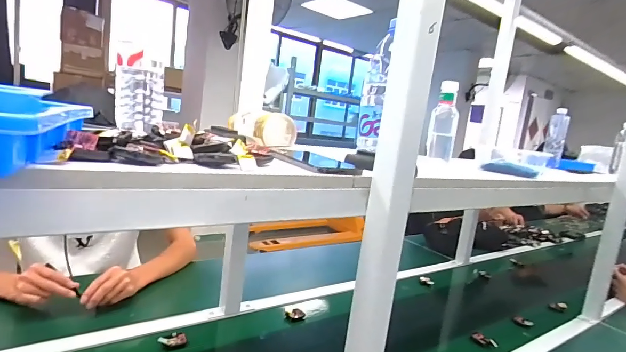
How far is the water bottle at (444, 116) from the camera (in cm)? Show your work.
Edges: (450, 80), (437, 158)
Actual size ≈ 19.9 cm
Size in the image = √((450 − 437)² + (158 − 80)²) = 79 px
Focal length ≈ 370 px
Distance from the camera = focal length × actual size / size in the image = 370 × 19.9 / 79 = 93.2 cm
